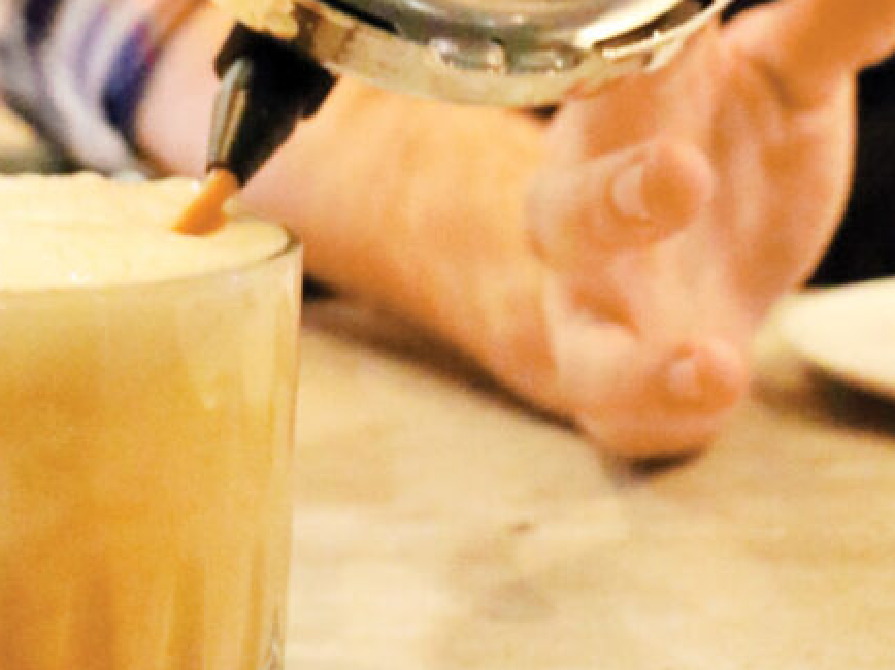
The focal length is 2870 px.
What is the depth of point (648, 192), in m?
0.545
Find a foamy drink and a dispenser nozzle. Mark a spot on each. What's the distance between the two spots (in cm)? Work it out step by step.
Foamy drink: at (31, 512), depth ≈ 43.3 cm
Dispenser nozzle: at (250, 116), depth ≈ 46.5 cm
Offset across the image ≈ 6.7 cm
Depth offset = 46.5 - 43.3 = 3.2 cm
Straight-line distance = √(offset across the image² + depth offset²) = √(6.7² + 3.2²) = 7.4 cm
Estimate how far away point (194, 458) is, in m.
0.441
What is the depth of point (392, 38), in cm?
45.0
